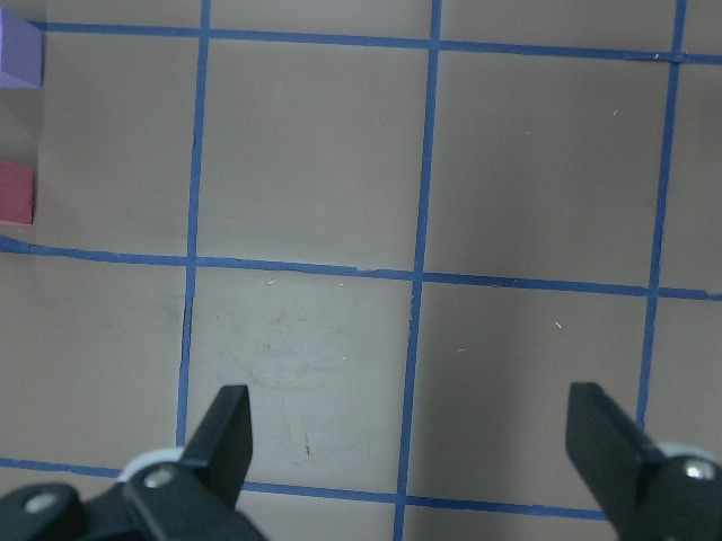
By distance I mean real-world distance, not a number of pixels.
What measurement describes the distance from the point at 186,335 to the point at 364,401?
0.201 m

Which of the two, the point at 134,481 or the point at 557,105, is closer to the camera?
the point at 134,481

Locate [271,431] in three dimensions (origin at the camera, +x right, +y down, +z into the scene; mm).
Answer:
(-105, 172, 558)

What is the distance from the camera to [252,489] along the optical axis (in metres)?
0.562

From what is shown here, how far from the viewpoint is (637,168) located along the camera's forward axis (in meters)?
0.534

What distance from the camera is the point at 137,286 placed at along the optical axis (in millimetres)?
560

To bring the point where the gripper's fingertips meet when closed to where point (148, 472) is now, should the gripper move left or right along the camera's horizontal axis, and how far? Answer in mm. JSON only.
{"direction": "left", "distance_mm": 53}

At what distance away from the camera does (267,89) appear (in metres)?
0.547

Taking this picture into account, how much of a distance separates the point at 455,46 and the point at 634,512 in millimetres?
530

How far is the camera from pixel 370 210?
547 mm

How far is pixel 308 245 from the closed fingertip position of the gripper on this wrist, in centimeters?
40.4

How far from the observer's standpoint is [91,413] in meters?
0.566

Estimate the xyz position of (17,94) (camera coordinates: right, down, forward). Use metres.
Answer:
(-0.376, -0.186, 0.559)

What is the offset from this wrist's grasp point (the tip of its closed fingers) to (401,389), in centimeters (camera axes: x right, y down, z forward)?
(2.1, 8.8, 39.2)

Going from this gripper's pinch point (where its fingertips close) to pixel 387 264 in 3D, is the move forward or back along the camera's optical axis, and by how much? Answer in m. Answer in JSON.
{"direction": "forward", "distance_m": 0.388}

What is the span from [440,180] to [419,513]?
0.349 meters

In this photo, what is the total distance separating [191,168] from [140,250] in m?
0.103

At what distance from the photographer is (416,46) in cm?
53.9

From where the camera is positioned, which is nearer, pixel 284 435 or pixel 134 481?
pixel 134 481

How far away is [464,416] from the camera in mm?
549

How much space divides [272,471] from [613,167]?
474 mm

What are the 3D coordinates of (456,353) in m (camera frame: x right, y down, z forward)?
(0.089, 0.088, 0.547)

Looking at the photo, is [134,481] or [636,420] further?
[636,420]

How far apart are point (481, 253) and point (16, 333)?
1.653ft

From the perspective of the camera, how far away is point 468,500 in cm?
55.2
